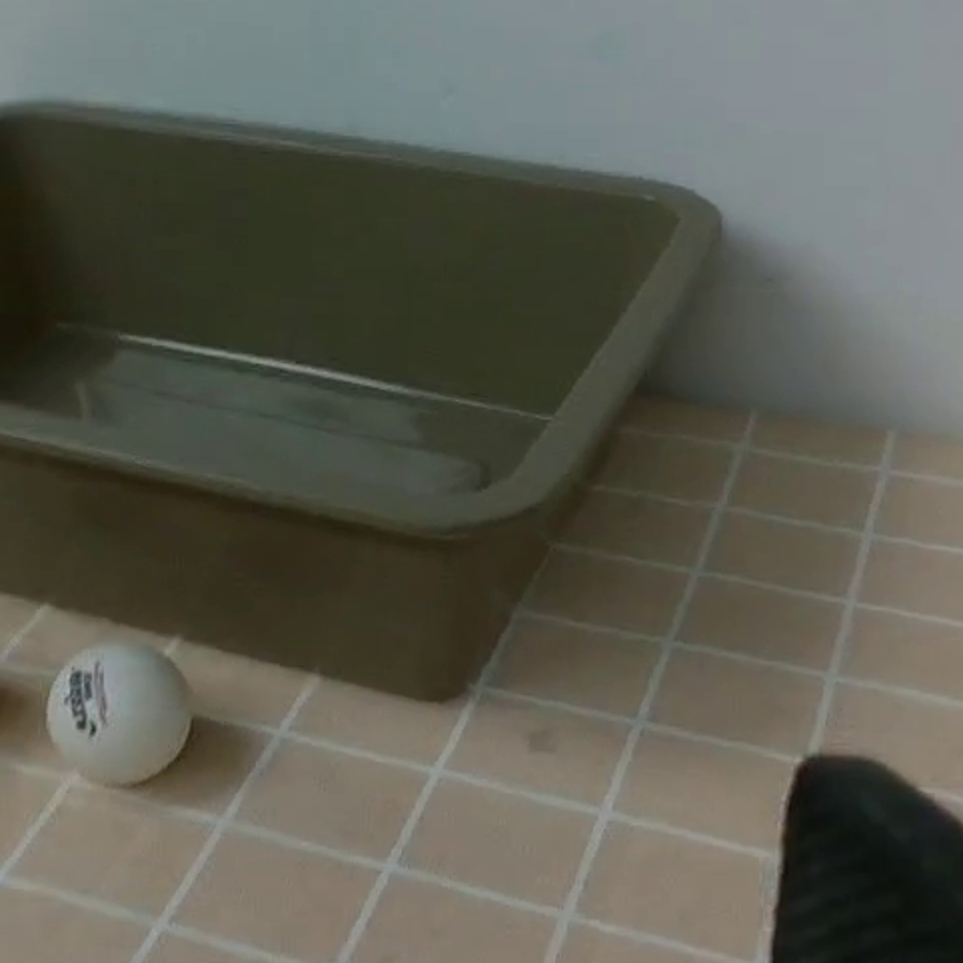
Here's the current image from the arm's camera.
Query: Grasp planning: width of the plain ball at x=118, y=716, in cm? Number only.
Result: 3.9
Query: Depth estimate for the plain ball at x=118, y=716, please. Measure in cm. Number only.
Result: 48.9
